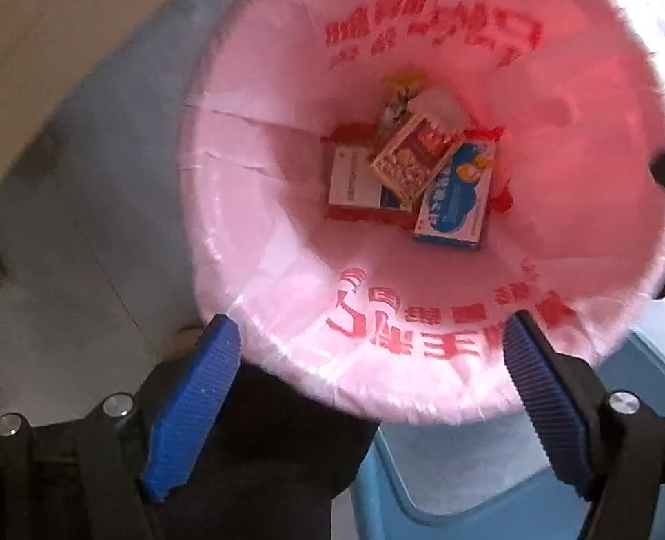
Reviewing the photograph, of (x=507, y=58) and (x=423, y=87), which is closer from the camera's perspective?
(x=507, y=58)

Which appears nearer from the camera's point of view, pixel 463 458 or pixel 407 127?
pixel 407 127

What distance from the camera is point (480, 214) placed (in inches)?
14.11

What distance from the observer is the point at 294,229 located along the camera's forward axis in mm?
302

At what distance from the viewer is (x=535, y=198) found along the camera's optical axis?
29.7cm

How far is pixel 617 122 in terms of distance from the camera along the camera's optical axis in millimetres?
195

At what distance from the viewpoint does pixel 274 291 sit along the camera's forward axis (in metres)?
0.22

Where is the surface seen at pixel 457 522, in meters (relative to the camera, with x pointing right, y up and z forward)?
(0.096, -0.213, 0.296)

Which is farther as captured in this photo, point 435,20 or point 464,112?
point 464,112

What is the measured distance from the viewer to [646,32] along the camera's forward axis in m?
0.14

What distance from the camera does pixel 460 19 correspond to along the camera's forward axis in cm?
23.6

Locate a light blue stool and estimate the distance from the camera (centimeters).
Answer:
(513, 527), 25.8 centimeters

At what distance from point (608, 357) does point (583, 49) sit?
280 millimetres

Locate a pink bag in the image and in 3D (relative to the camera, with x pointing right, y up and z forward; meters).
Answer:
(272, 292), at (-0.031, -0.012, 0.219)

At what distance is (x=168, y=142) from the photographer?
1.496 ft

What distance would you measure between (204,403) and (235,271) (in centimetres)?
10.4

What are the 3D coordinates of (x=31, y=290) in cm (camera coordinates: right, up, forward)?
(-45.5, -4.8, 52.3)

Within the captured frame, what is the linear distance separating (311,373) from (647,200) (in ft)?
0.65

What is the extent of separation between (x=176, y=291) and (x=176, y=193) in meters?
0.12
